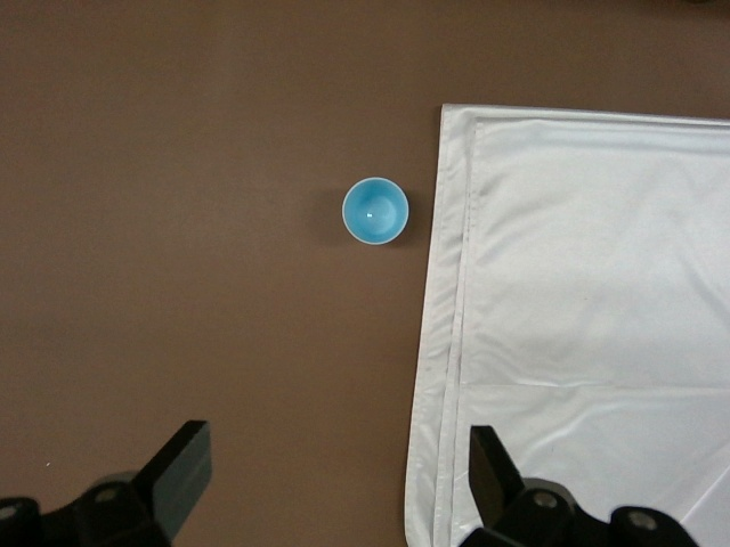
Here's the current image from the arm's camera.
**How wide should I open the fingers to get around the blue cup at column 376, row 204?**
approx. 8.3 centimeters

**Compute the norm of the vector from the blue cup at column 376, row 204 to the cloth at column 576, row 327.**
approx. 31.5 centimeters

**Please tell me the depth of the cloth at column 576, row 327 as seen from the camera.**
approx. 59.3 centimeters

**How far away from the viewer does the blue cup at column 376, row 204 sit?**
approx. 59.0 centimeters

